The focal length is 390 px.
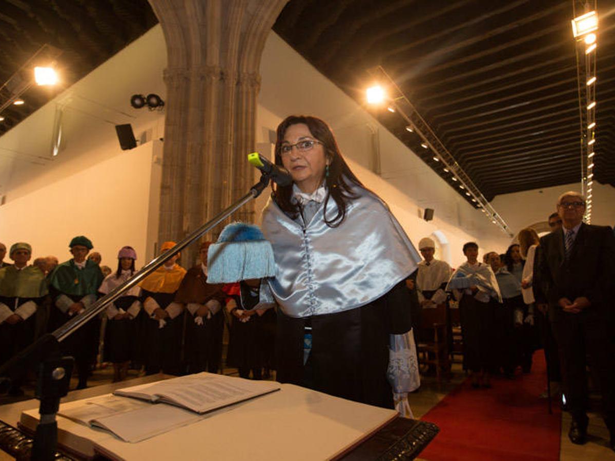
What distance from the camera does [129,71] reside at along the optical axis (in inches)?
319

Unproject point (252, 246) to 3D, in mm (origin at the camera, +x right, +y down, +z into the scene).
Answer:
(-181, 52, 1302)

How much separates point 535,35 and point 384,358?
848 centimetres

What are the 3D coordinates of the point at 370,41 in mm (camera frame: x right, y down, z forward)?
(1289, -3874, 8020)

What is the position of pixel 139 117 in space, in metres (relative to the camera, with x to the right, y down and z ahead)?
(-3.16, -2.12, 7.42)

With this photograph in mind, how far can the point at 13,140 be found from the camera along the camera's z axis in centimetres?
1075

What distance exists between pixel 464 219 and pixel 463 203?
0.89 m

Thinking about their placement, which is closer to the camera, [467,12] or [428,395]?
[428,395]

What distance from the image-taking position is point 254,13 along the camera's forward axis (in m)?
6.06

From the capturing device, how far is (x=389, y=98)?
9.03 metres

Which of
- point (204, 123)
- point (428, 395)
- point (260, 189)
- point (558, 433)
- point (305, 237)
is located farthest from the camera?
point (204, 123)

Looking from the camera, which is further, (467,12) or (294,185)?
(467,12)

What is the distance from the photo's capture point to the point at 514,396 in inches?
164

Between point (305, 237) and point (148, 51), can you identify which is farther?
point (148, 51)

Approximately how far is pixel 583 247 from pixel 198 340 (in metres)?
3.93

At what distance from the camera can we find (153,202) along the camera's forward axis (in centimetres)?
648

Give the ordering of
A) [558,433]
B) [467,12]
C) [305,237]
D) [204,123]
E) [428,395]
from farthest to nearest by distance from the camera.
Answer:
[467,12] → [204,123] → [428,395] → [558,433] → [305,237]

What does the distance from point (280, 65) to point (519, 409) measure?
6.72 m

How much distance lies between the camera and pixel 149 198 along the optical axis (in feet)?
21.4

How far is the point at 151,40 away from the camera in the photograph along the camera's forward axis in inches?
305

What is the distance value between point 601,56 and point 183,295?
30.8 ft

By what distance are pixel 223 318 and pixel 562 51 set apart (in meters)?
8.61

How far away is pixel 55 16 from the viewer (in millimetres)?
8059
